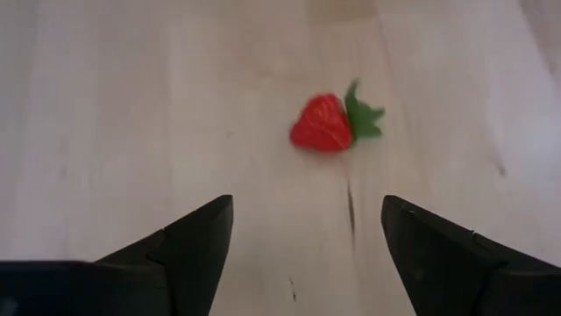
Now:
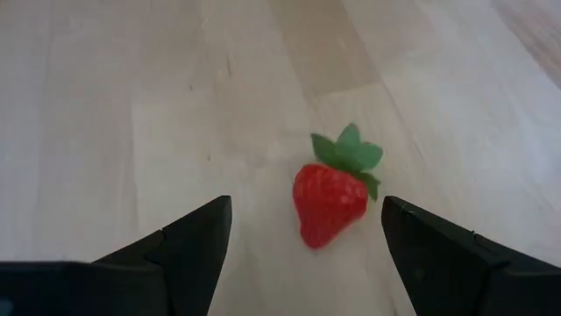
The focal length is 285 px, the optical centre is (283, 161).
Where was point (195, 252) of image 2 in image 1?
on the gripper
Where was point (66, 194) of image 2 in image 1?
[118, 82]
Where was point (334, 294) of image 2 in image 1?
[306, 169]
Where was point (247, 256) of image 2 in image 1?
[247, 138]
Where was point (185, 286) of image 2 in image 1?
on the gripper
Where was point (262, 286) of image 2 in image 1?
[255, 158]
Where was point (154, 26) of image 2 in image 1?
out of view
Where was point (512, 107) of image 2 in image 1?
[486, 50]
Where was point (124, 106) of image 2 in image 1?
[162, 20]
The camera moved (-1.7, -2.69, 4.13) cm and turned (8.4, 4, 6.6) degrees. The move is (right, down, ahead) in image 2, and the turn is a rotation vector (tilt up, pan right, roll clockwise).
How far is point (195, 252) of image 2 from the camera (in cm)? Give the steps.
Match in image 1: it moves with the camera, so can't triangulate
Estimated depth ≈ 7.3 cm
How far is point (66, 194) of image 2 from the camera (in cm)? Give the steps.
Match in image 1: (118, 82)
Lens distortion: small
With the camera's turn undone = (118, 82) rotated by (-8.4, -4, -6.6) degrees = (89, 144)
Disparity in y = 144 - 194 = -50 px
Pixels from centre = 144 - 161 = -17 px
Depth = (focal length · move down - pixels from centre · move ahead) / disparity = (285 · (-2.69) - (-17) · 4.13) / (-50) = (-766.65 - (-70.21)) / (-50) = -696.44 / (-50) = 13.9 cm
